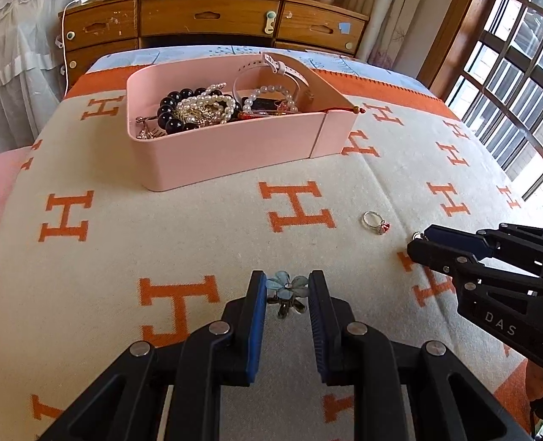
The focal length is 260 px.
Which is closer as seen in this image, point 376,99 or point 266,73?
point 266,73

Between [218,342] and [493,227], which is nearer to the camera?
[218,342]

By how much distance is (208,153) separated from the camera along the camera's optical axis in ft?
0.546

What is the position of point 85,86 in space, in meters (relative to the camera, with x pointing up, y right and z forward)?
(0.174, -0.250, 0.245)

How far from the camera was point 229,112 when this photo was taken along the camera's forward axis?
206mm

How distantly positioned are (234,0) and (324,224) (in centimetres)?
87.4

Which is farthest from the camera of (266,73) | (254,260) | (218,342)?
(266,73)

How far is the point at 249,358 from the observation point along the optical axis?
6.7 centimetres

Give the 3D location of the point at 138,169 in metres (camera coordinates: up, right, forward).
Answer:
(0.034, -0.091, 0.159)

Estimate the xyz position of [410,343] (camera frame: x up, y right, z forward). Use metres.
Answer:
(-0.079, 0.088, 0.135)

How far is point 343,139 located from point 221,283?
0.159m

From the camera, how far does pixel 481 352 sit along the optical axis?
0.132m

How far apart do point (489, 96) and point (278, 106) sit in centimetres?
78.2

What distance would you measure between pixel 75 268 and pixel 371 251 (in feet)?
0.652

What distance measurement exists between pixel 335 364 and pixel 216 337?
0.037m

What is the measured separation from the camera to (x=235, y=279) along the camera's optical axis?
5.76 inches

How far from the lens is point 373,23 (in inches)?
28.28

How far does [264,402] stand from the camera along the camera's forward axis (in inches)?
4.27

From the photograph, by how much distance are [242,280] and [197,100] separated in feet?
0.539

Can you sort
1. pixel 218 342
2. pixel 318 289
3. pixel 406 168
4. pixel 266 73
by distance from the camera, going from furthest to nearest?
pixel 266 73, pixel 406 168, pixel 318 289, pixel 218 342

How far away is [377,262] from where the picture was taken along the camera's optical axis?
168 mm

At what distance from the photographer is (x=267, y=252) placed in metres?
0.160
